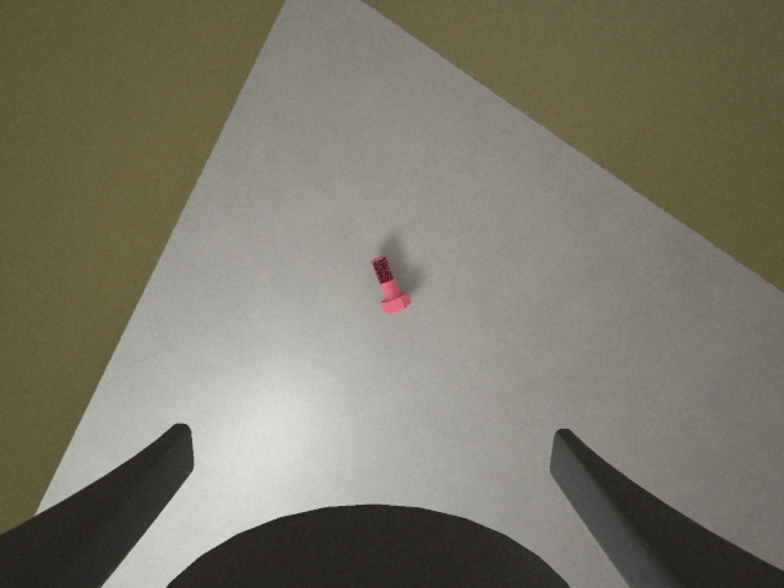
> Looking at the image, is point (668, 255) situated on the gripper's left or right?
right
> From the TCP, which is closer: the bolt or point (290, 410)?
the bolt
> For alignment with point (517, 310), is a rightward move of the end effector required?
yes
> What forward distance along the approach axis separates the fingertips from point (668, 255)? Measure in millimeters.
approx. 246 millimeters
> To center the gripper's aim on point (668, 255), which vertical direction in the camera picture?
up
> Does the TCP fall short of point (517, 310) after 140 millimeters along its heading?
yes
